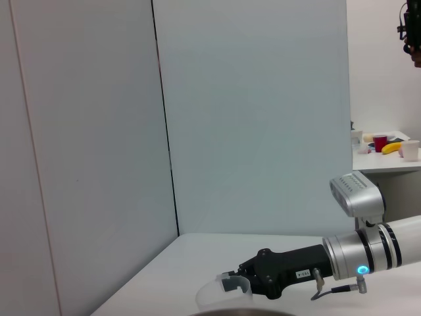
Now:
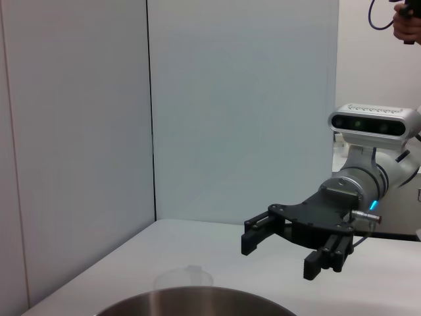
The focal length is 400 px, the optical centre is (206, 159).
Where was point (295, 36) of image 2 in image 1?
[305, 44]
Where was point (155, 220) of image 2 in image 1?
[178, 233]
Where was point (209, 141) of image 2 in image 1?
[226, 153]
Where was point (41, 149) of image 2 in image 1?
[66, 176]
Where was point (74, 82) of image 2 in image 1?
[92, 108]
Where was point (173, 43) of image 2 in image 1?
[184, 59]
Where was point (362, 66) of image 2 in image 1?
[372, 62]
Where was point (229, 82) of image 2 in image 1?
[243, 94]
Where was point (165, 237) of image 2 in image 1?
[189, 252]
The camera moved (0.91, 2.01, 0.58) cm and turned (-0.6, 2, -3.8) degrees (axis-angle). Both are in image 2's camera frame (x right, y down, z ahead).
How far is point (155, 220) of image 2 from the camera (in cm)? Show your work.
In image 1: (178, 233)
Lens distortion: small
With the camera's turn undone = (178, 233) rotated by (0.6, -2, 3.8) degrees = (159, 226)
Parallax in y = 226 − 220 = 6 px, too small to triangulate
Depth ≈ 96.3 cm
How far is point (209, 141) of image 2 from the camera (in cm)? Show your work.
In image 1: (226, 153)
Lens distortion: small
With the camera's turn undone = (226, 153) rotated by (0.6, -2, 3.8) degrees = (213, 150)
Parallax in y = 150 − 141 = 9 px, too small to triangulate
Depth ≈ 90.0 cm
